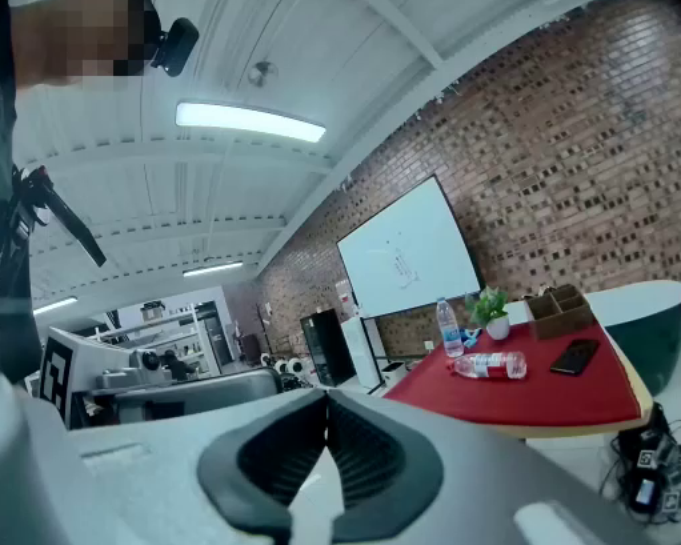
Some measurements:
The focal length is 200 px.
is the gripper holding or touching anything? no, it isn't holding or touching any object.
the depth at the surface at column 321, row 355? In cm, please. 271 cm
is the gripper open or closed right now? looks closed, tips together
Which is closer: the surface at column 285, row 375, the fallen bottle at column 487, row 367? the fallen bottle at column 487, row 367
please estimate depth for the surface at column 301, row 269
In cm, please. 348 cm
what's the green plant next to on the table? it's next to a brown box with compartments.
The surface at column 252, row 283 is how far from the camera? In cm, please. 524 cm
